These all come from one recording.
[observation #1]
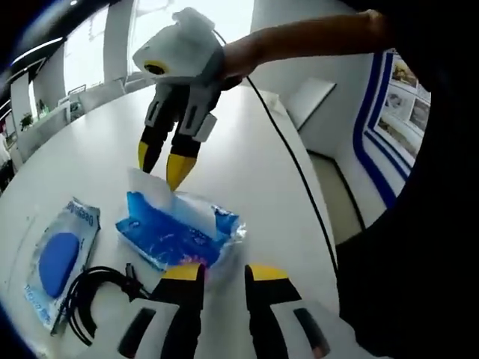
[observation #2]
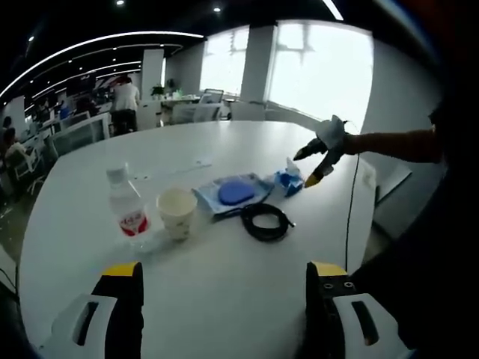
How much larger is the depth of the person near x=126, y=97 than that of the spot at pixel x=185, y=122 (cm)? 67.2 cm
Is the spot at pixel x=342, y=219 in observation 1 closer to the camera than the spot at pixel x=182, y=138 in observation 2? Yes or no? no
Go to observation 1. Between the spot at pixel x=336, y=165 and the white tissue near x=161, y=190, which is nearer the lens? the white tissue near x=161, y=190
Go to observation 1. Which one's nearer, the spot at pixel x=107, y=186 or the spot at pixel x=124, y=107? the spot at pixel x=107, y=186
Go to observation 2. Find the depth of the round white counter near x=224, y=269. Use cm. 26.1 cm
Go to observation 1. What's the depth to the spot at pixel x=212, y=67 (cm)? 12.5 cm
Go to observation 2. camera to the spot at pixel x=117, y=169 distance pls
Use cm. 17.0 cm
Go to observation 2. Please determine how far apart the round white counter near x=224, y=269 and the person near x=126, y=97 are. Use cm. 271.0 cm
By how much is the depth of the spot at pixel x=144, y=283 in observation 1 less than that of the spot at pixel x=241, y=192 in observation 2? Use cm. 27.3 cm
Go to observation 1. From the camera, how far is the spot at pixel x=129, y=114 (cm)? 49.5 cm
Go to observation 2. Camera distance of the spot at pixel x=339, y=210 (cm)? 40.6 cm
